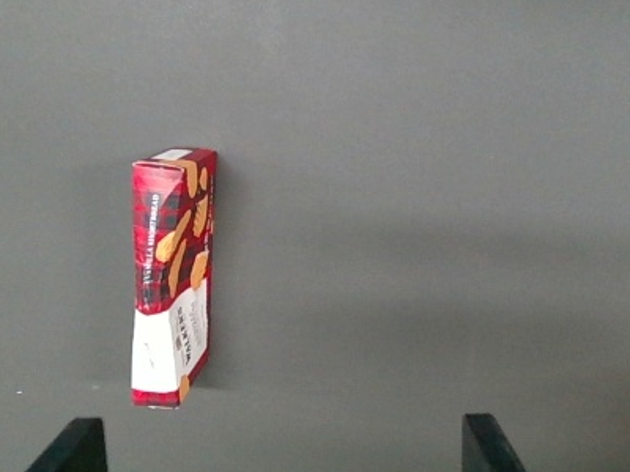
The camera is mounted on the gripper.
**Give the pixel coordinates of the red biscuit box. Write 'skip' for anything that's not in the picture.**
175,276

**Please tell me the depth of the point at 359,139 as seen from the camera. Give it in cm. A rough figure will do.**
53

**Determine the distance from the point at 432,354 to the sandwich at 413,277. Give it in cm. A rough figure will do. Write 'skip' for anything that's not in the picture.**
skip

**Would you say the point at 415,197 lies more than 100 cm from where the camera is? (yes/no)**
no

